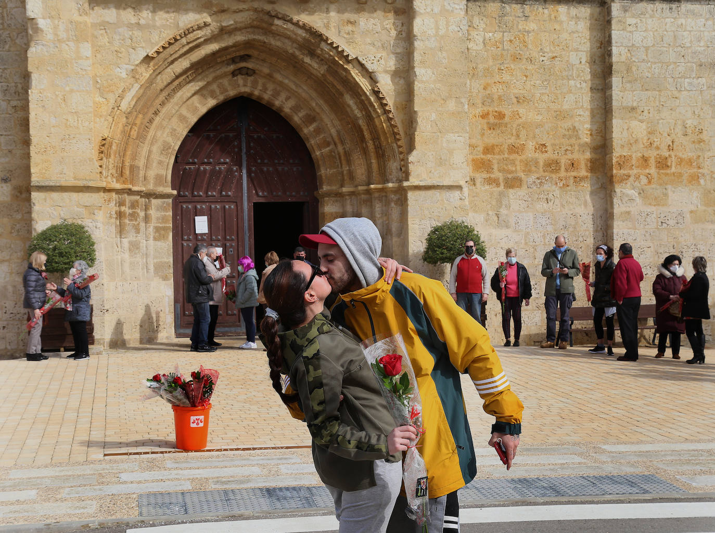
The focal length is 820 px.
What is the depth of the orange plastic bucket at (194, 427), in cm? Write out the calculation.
Opposite edges: (191, 406), (191, 450)
Actual size ≈ 31.5 cm
Size in the image = 450 - 406 = 44 px
Depth = focal length · actual size / size in the image = 820 · 31.5 / 44 = 587.0 cm
